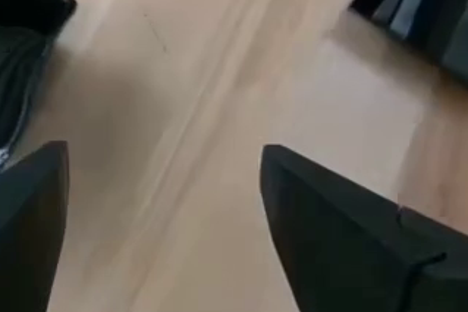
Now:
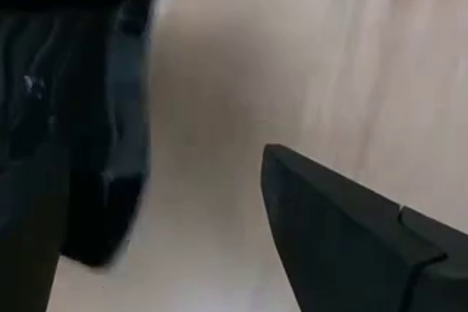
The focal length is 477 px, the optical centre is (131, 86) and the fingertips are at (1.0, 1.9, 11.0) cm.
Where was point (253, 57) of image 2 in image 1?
[136, 95]
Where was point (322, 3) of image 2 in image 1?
[188, 72]
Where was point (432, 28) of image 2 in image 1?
[259, 104]
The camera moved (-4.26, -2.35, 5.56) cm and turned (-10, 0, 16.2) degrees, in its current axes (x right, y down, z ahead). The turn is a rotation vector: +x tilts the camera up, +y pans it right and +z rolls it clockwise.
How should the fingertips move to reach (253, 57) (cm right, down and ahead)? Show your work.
Same point in image 1: (136, 95)
Lens distortion: small
With the camera's turn undone = (136, 95) rotated by (10, 0, -16.2) degrees = (127, 10)
Shift in x = 127 - 253 = -126 px
Pixels from centre = 127 - 131 = -4 px
Depth = (focal length * move right - pixels from centre * move ahead) / shift = (477 * (-4.26) - (-4) * 5.56) / (-126) = (-2032.02 - (-22.24)) / (-126) = -2009.78 / (-126) = 16.0 cm
Right of the camera = (x - centre x) * depth / focal length = (253 - 131) * 16.0 / 477 = 4.1 cm
Down from the camera = (y - centre y) * depth / focal length = (57 - 86) * 16.0 / 477 = -1.0 cm
Offset = (right, down, depth) - fingertips = (4.1, -1.0, 16.0) - (1.0, 1.9, 11.0) = (3.1, -2.9, 5.0) cm
Is that point where the fingertips would close? no
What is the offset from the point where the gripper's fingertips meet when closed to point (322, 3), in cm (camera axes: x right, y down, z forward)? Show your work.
Same point in image 1: (188, 72)
Lens distortion: small
With the camera's turn undone = (188, 72) rotated by (10, 0, -16.2) degrees = (171, -27)
Shift in x = 171 - 322 = -151 px
Pixels from centre = 171 - 131 = 40 px
Depth = (focal length * move right - pixels from centre * move ahead) / shift = (477 * (-4.26) - 40 * 5.56) / (-151) = (-2032.02 - 222.4) / (-151) = -2254.42 / (-151) = 14.9 cm
Right of the camera = (x - centre x) * depth / focal length = (322 - 131) * 14.9 / 477 = 6.0 cm
Down from the camera = (y - centre y) * depth / focal length = (3 - 86) * 14.9 / 477 = -2.6 cm
Offset = (right, down, depth) - fingertips = (6.0, -2.6, 14.9) - (1.0, 1.9, 11.0) = (5.0, -4.5, 3.9) cm
Is that point where the fingertips would close? no
